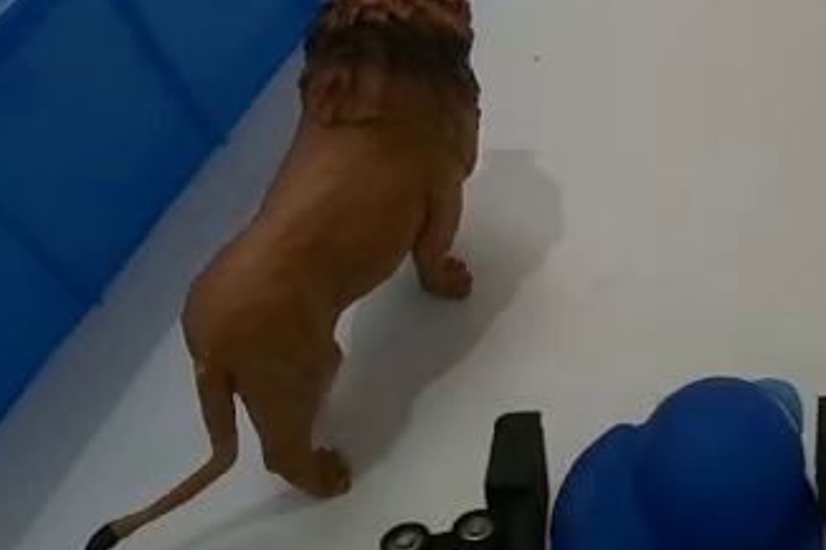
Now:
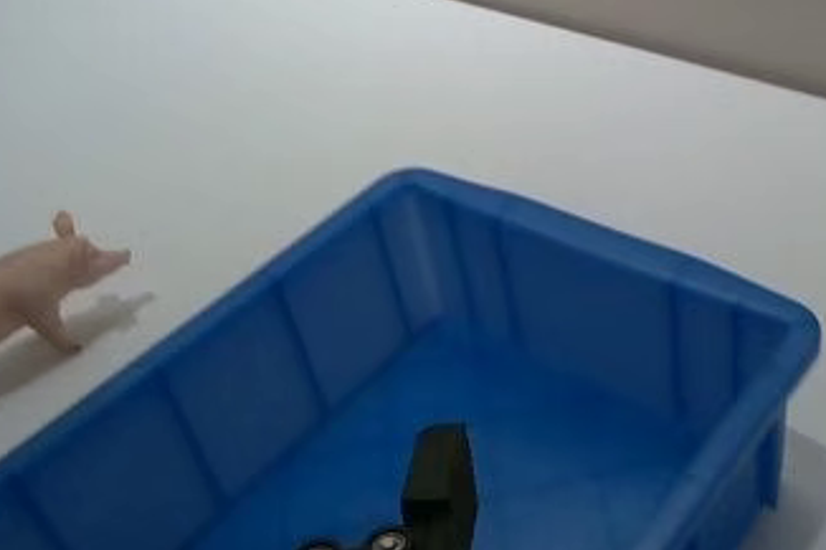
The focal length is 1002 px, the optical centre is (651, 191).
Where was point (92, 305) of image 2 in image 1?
out of view
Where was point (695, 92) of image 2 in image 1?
out of view
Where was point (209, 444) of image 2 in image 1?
out of view
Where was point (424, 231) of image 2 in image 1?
out of view
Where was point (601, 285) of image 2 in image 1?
out of view
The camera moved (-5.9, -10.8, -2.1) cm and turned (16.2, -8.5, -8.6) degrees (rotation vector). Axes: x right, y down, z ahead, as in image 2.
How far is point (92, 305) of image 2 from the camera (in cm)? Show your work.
Same point in image 1: out of view, so can't triangulate
Depth ≈ 43.6 cm
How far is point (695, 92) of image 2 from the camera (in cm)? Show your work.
Same point in image 1: out of view, so can't triangulate
Depth ≈ 54.5 cm
